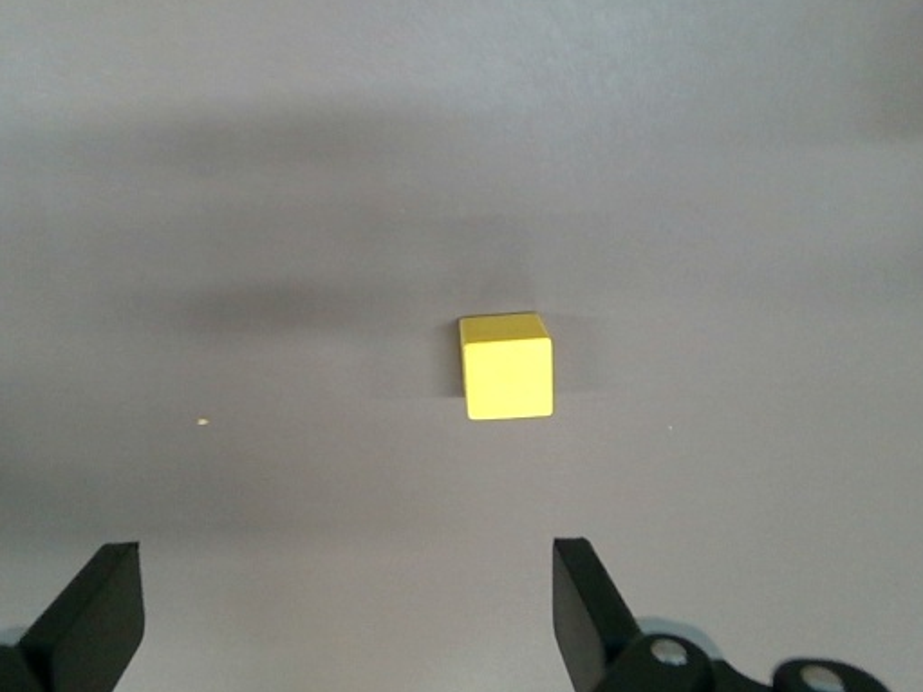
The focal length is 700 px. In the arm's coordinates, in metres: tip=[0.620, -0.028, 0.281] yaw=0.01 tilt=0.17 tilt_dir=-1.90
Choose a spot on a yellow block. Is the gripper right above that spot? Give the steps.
Yellow block: pixel (508, 367)
Spot straight below the gripper: (398, 269)
Offset right in the image ≈ 0.065 m
Offset up in the image ≈ -0.049 m
Image right, in the arm's axes = (cos(yaw), sin(yaw)) = (cos(0.01), sin(0.01)) = (1.000, 0.010)
Image up, in the arm's axes = (-sin(yaw), cos(yaw)) = (-0.010, 1.000)
Move = offset right * image right + offset up * image up = 0.065 * (1.000, 0.010) + (-0.049) * (-0.010, 1.000) = (0.065, -0.048) m
Goal = tip + move = (0.620, -0.028) + (0.065, -0.048) = (0.685, -0.076) m
Length of the move = sqrt(0.065^2 + (-0.048)^2) = 0.081 m
Lined up (within 0.02 m)? 0.081 >= 0.02, so no
